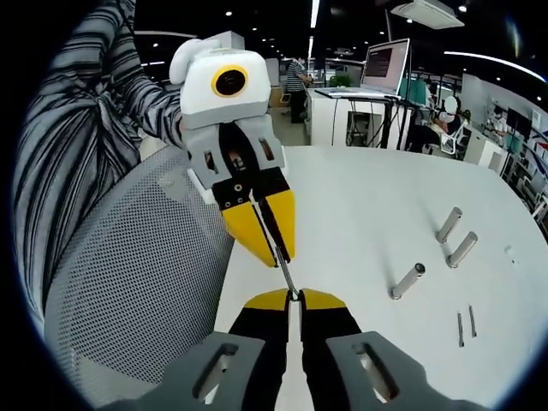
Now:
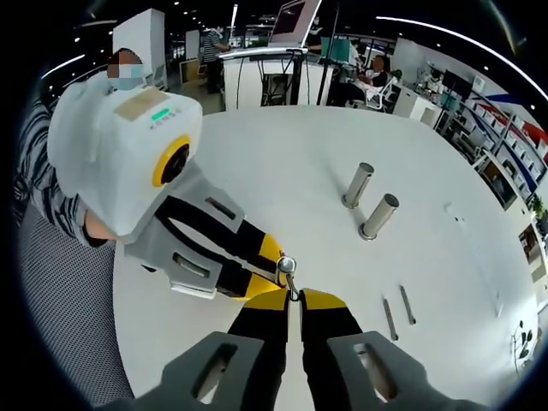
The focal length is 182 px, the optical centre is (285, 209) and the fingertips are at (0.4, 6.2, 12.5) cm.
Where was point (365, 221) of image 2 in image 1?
[451, 253]
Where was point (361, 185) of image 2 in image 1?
[452, 224]
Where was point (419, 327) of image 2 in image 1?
[478, 339]
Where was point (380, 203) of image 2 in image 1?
[465, 238]
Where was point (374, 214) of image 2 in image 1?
[459, 247]
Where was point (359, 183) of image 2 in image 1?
[451, 223]
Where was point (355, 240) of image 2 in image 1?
[443, 268]
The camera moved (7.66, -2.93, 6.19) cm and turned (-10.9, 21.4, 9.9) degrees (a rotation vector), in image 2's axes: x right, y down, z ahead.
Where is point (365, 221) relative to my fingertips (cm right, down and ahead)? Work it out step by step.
Same point in image 1: (451, 253)
Lens distortion: too large to triangulate
Estimated depth ≈ 22.9 cm
Right of the camera ≈ 10.7 cm
Down from the camera ≈ 1.6 cm
From the fingertips = (right, down, depth) - fingertips = (10.7, 1.6, 22.9) - (0.4, 6.2, 12.5) = (10.3, -4.6, 10.4) cm
Between the fingers? no
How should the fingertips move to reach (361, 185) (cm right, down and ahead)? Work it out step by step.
Same point in image 1: (452, 224)
Lens distortion: large, but it has little effect on this depth
With the camera's turn undone = (452, 224) rotated by (10.9, -21.4, -9.9) degrees = (354, 171)
Shift in y = 171 - 185 = -14 px
Pixels from centre = 171 - 209 = -38 px
Depth = (focal length · move down - pixels from centre · move ahead) / shift = (182 · (-2.93) - (-38) · 6.19) / (-14) = (-533.26 - (-235.22)) / (-14) = -298.04 / (-14) = 21.3 cm
Right of the camera ≈ 9.5 cm
Down from the camera ≈ -3.0 cm
From the fingertips = (right, down, depth) - fingertips = (9.5, -3.0, 21.3) - (0.4, 6.2, 12.5) = (9.1, -9.2, 8.8) cm
Between the fingers? no
